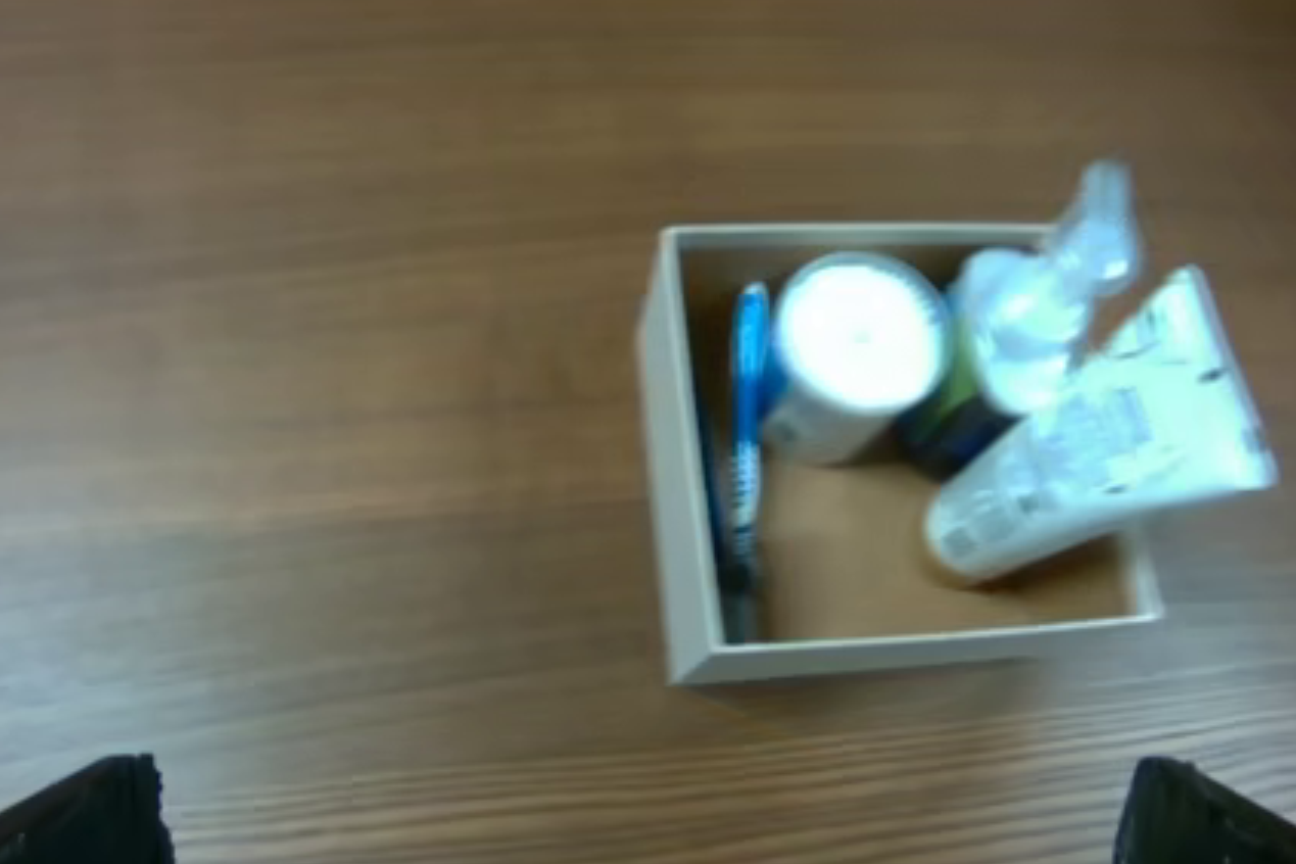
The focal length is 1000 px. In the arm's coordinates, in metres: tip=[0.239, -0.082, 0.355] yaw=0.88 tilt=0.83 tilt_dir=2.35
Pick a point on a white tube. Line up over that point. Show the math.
White tube: pixel (1092, 454)
Going straight down, the gripper lands at: (549, 835)
Error right in the picture ~ 0.189 m
Error up in the picture ~ 0.132 m
Picture right, in the arm's axes = (cos(yaw), sin(yaw)) = (cos(0.88), sin(0.88)) = (0.637, 0.771)
Picture up, in the arm's axes = (-sin(yaw), cos(yaw)) = (-0.771, 0.637)
Move = error right * picture right + error up * picture up = 0.189 * (0.637, 0.771) + 0.132 * (-0.771, 0.637) = (0.019, 0.230) m
Goal = tip + move = (0.239, -0.082) + (0.019, 0.230) = (0.258, 0.148) m
Distance to move = sqrt(0.019**2 + 0.230**2) = 0.231 m
Already lined up (within 0.02 m)? 0.231 >= 0.02, so no
